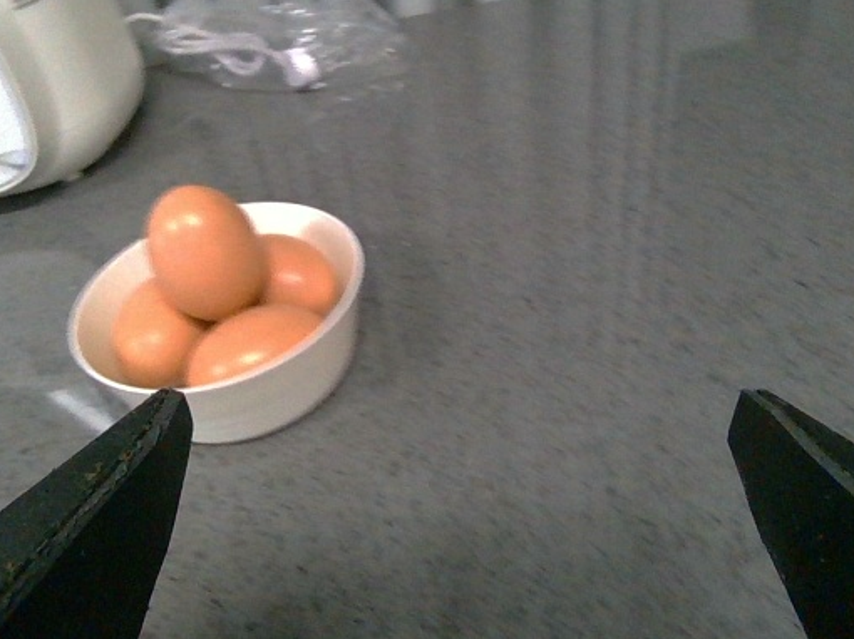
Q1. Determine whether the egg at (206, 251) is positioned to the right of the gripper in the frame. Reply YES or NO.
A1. NO.

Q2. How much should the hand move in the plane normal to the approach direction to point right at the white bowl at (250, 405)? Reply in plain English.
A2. Move 57 mm to the left and 90 mm down.

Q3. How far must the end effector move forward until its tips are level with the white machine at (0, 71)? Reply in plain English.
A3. Approximately 301 mm.

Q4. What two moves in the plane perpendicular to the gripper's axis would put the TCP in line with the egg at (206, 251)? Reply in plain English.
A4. The alignment correction needed for the egg at (206, 251) in the gripper's own frame is 75 mm to the left and 48 mm down.

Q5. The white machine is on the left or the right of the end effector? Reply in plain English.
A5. left

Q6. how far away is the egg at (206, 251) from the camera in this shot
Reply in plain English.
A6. Somewhere near 241 mm.

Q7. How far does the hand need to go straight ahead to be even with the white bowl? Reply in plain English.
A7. 99 mm or so.

